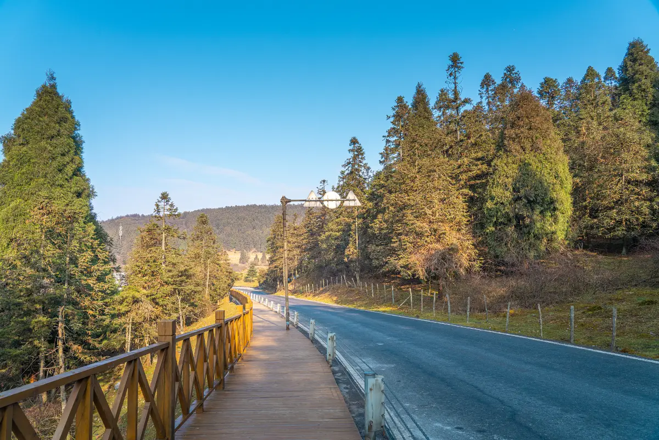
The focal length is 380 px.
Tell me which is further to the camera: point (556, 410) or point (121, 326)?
point (121, 326)

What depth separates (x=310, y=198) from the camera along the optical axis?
15.9m

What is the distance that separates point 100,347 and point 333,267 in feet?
103

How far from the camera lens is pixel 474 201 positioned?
31.5m

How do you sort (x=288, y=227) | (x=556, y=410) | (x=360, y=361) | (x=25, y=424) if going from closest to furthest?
1. (x=25, y=424)
2. (x=556, y=410)
3. (x=360, y=361)
4. (x=288, y=227)

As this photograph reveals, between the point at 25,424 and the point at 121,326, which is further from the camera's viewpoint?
the point at 121,326

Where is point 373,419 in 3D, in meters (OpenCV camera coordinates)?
(0.53, 2.40, 4.60)

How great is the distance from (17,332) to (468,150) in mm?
32064

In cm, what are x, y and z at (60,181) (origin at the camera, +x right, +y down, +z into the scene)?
(-1686, -243, 2395)

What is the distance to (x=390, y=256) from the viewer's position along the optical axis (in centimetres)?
3244

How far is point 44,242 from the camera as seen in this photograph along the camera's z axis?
60.7 ft

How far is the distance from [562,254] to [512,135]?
8.82 meters

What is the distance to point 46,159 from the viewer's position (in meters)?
24.0

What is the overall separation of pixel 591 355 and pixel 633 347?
6.62ft

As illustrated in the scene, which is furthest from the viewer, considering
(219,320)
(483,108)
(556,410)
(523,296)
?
(483,108)

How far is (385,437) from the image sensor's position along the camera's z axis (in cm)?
495

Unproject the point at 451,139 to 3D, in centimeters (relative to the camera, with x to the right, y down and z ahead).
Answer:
(1031, -677, 3238)

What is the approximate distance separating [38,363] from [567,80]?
7584 centimetres

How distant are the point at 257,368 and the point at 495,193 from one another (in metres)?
22.5

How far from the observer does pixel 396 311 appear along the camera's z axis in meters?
25.9

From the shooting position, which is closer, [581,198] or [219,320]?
[219,320]

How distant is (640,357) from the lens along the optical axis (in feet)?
29.0

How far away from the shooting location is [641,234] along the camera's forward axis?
26859 mm
